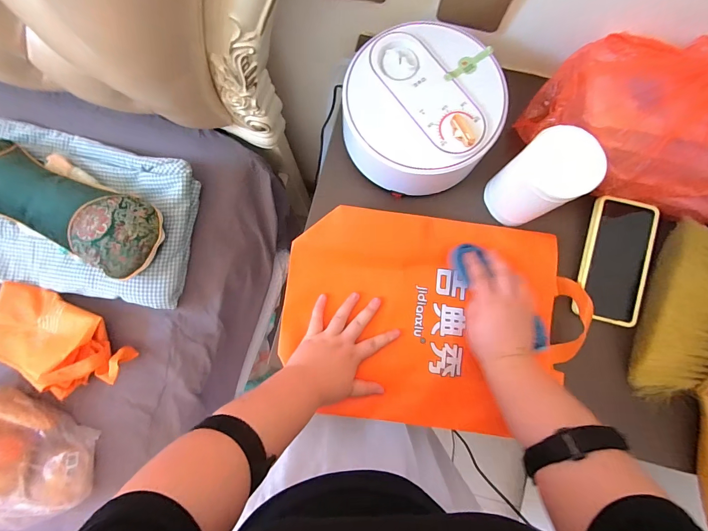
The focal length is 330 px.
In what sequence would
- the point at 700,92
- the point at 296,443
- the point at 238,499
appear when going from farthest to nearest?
1. the point at 296,443
2. the point at 700,92
3. the point at 238,499

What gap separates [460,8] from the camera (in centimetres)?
42.5

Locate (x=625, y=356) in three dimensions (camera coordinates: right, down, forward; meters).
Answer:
(0.369, 0.124, 0.453)

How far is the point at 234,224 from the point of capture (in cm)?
69.4

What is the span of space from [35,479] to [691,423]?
1.006 metres

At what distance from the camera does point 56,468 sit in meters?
0.576

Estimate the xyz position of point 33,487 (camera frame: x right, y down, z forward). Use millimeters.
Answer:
(-544, 378, 565)

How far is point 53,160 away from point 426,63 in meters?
0.719

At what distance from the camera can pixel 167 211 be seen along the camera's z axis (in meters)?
0.621

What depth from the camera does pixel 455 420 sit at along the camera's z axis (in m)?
0.432

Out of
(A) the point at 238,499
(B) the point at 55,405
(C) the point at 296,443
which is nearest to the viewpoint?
(A) the point at 238,499

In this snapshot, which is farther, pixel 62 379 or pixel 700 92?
pixel 62 379

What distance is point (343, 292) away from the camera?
1.520 ft

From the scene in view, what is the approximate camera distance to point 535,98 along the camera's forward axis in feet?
1.506

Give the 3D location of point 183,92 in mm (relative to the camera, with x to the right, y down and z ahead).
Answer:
(-275, -279, 537)

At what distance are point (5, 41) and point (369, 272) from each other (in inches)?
25.55

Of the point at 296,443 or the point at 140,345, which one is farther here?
the point at 140,345

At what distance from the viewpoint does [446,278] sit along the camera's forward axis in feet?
1.540

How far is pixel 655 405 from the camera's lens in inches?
17.15

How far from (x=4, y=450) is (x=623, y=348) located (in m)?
0.988

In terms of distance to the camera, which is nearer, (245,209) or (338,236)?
(338,236)

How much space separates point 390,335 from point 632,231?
0.376m

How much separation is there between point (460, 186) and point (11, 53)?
0.736 m
